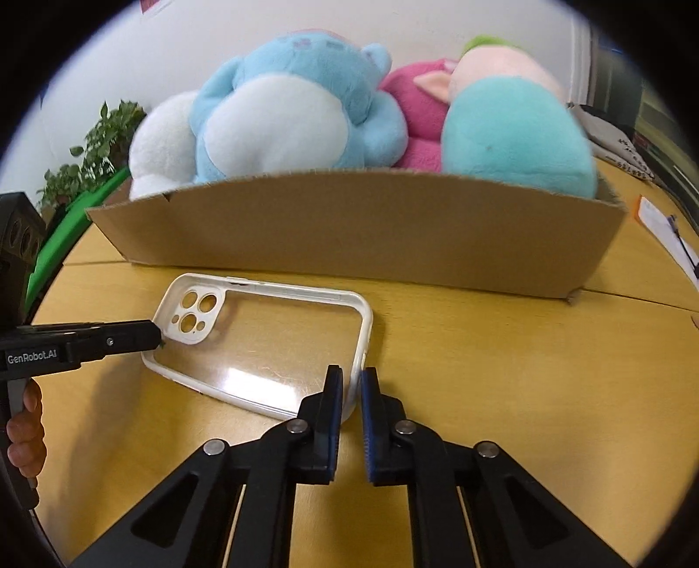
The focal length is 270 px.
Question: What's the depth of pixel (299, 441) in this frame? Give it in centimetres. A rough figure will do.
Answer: 7 cm

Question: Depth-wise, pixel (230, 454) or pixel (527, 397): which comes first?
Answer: Pixel (230, 454)

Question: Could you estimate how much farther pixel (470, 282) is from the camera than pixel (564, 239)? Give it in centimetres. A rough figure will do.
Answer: 5 cm

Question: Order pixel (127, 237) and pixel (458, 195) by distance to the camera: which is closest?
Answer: Pixel (458, 195)

